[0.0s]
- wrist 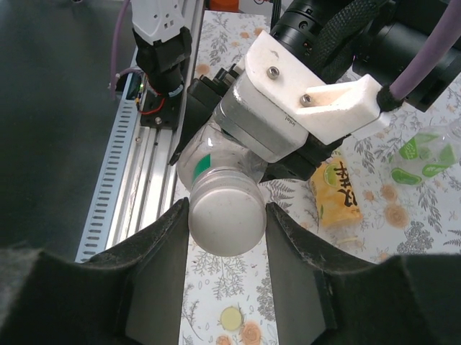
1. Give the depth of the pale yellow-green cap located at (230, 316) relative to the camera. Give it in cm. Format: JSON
{"estimate_cm": 40.2}
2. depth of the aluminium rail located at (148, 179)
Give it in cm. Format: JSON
{"estimate_cm": 48.9}
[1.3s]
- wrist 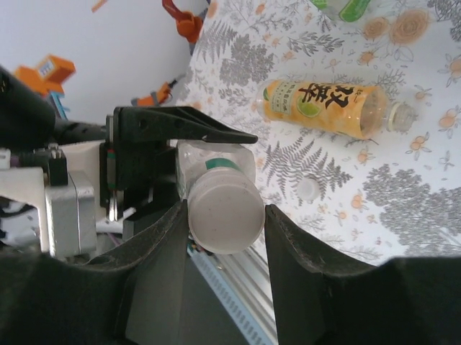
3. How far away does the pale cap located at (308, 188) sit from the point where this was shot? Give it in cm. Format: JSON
{"estimate_cm": 41.8}
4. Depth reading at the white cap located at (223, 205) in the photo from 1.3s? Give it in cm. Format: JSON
{"estimate_cm": 13.5}
